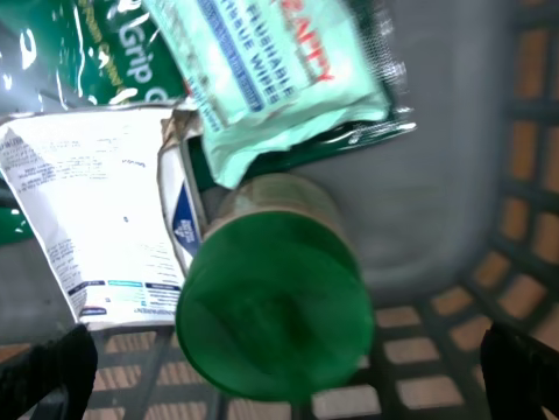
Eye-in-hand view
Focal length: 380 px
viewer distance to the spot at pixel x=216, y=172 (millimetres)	167
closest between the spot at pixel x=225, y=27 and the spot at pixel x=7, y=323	spot at pixel x=225, y=27
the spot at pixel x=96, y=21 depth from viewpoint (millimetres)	158
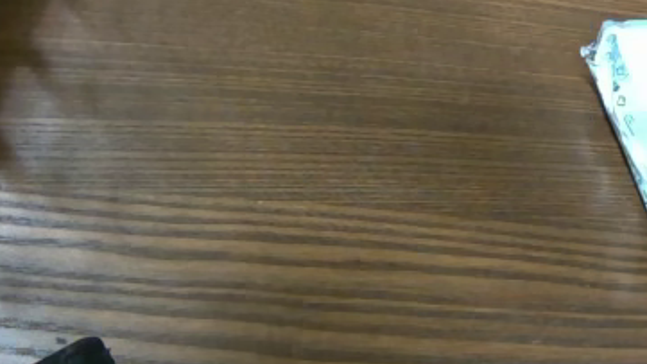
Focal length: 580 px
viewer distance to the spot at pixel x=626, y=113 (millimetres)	223
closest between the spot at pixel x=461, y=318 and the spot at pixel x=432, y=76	spot at pixel x=461, y=318
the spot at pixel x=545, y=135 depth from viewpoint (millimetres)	240
